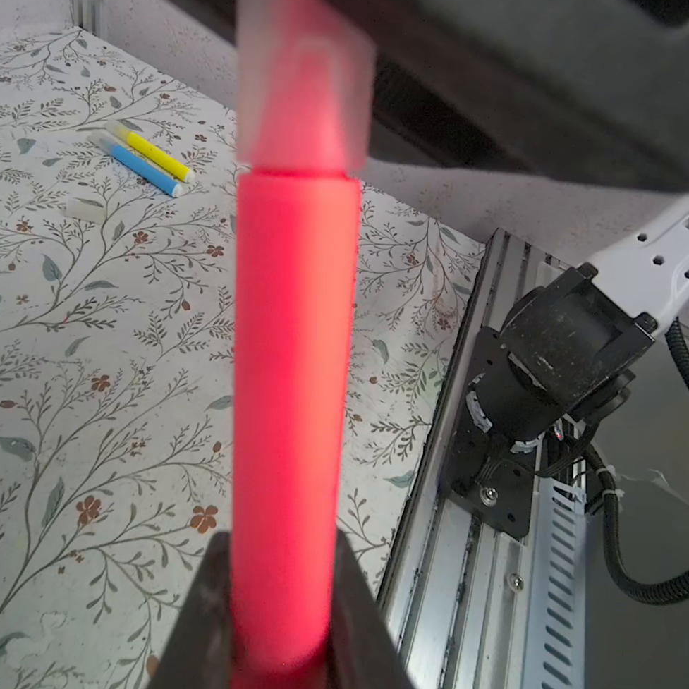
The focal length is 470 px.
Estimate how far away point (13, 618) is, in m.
0.26
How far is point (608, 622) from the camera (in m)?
0.34
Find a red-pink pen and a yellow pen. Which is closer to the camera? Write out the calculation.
Red-pink pen: at (324, 84), depth ≈ 5.2 cm
Yellow pen: at (160, 158), depth ≈ 55.6 cm
Depths: 5.2 < 55.6
Closer: red-pink pen
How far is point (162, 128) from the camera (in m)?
0.62
